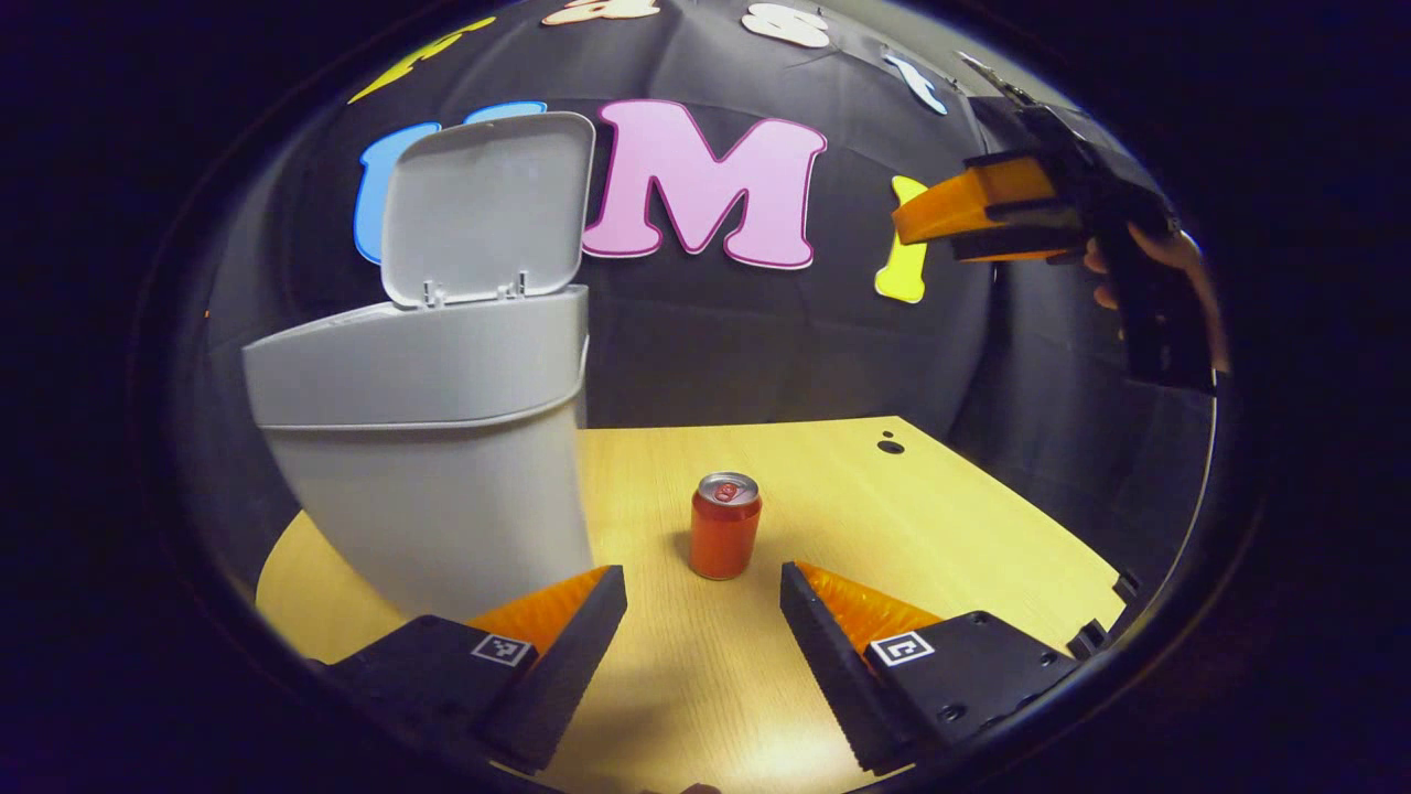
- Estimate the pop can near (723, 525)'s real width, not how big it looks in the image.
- ~0.06 m
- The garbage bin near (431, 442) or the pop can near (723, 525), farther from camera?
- the pop can
